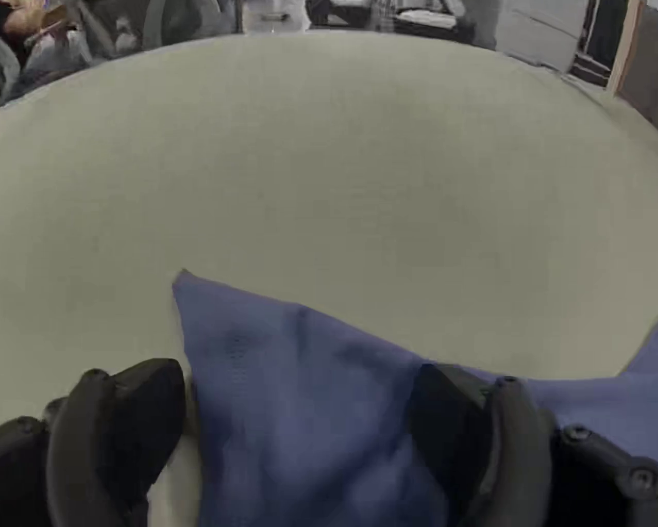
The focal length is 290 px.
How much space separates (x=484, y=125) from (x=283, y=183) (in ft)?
0.636

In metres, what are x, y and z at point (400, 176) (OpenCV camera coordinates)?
(0.043, -0.050, 0.165)

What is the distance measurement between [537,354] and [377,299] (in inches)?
3.05

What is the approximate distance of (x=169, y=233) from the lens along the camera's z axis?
0.426ft

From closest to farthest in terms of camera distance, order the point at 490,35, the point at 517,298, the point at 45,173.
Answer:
the point at 517,298 < the point at 45,173 < the point at 490,35

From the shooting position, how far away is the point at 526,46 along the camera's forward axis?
1820mm

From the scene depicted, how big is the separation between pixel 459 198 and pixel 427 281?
6.5cm

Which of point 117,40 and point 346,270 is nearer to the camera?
point 346,270

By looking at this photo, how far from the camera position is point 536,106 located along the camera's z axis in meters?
0.277

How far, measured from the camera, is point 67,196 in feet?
0.465

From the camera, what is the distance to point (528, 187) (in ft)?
0.564

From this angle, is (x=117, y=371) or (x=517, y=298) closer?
(x=117, y=371)

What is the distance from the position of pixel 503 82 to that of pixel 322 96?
294mm

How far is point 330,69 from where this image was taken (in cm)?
27.3

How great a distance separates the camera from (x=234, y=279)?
118 millimetres

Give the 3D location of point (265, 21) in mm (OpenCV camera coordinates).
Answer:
(-673, -2812, 2579)

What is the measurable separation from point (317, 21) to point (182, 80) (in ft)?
10.197

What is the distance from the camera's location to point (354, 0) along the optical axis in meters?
2.181

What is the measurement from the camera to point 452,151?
0.187 meters

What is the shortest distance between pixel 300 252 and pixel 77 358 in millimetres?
110

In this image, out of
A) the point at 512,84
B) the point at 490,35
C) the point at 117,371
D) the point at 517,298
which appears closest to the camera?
the point at 117,371

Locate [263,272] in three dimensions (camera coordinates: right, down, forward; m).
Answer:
(-0.027, 0.004, 0.122)

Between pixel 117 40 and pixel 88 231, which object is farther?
pixel 117 40
